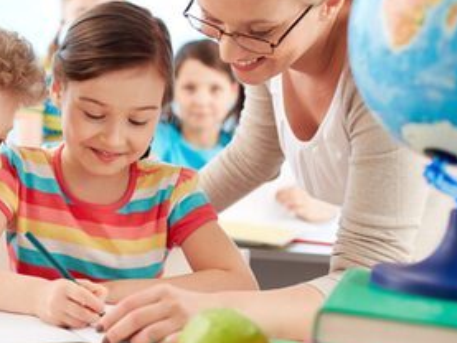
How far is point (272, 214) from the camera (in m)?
2.68
